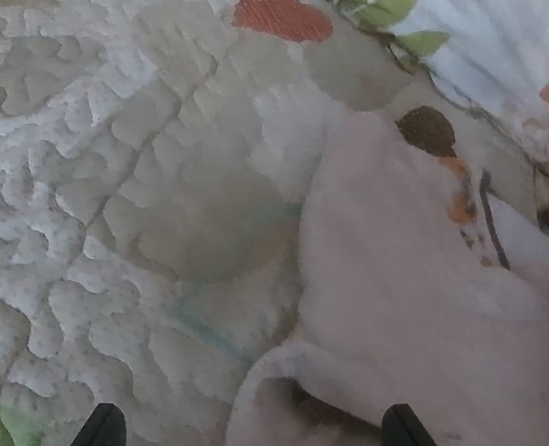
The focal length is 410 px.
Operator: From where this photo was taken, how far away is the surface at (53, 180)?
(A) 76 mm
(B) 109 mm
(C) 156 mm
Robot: (C)
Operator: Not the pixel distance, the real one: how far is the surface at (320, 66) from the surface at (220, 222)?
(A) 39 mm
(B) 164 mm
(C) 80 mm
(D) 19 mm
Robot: (B)
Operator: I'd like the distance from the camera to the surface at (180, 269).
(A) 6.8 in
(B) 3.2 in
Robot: (A)
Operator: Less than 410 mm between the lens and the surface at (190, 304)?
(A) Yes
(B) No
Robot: (A)
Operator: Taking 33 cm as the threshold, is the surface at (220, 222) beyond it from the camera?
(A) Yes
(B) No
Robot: (B)
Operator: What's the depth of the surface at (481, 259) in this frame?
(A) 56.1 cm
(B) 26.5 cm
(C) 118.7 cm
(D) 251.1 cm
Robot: (B)
